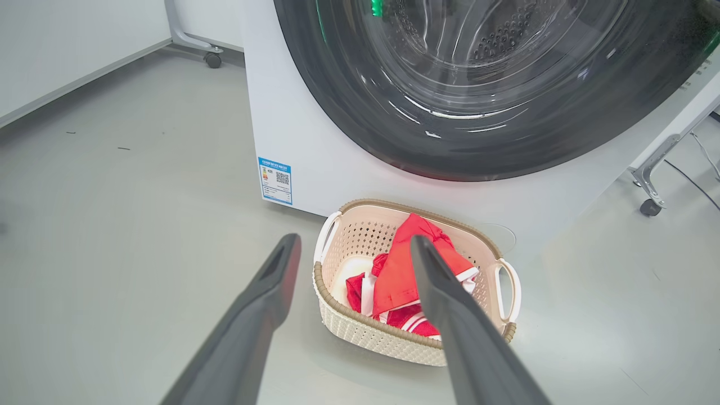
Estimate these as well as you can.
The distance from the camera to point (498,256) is 414 millimetres.
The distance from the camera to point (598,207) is 793 millimetres.
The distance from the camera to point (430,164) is 392 millimetres.
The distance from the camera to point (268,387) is 363 millimetres.
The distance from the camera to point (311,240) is 527 millimetres.
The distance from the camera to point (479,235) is 436 millimetres.
